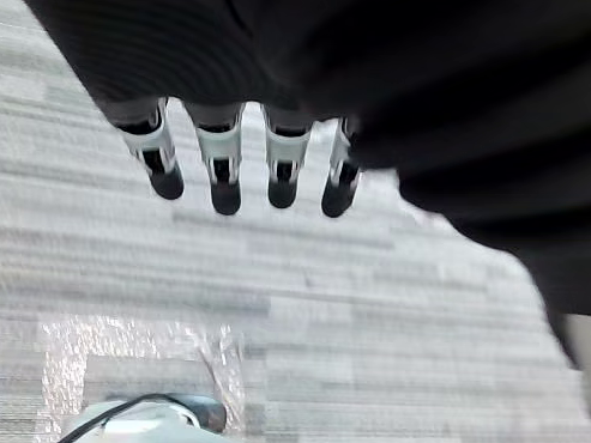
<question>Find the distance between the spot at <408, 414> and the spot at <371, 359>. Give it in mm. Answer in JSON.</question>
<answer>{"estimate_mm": 135}</answer>
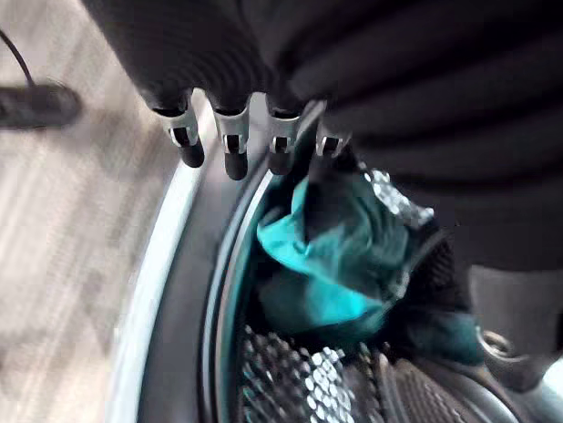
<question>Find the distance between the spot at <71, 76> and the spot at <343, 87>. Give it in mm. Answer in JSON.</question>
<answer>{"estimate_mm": 636}</answer>
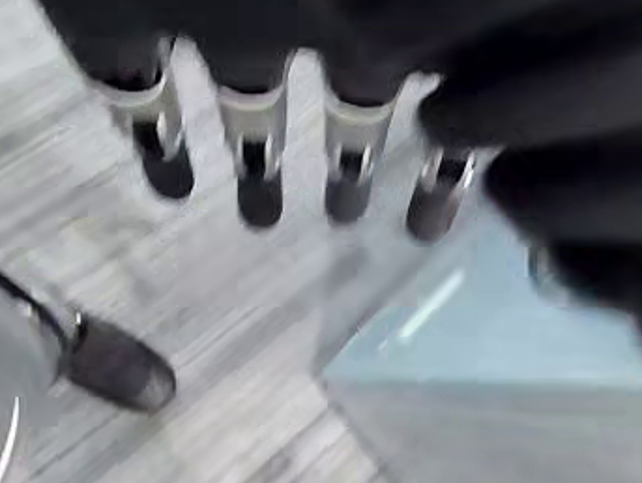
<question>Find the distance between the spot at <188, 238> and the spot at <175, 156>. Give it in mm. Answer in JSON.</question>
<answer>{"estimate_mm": 474}</answer>
